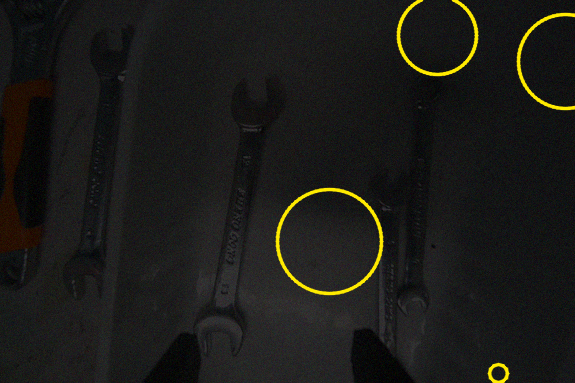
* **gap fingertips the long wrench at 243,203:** 0.080 meters
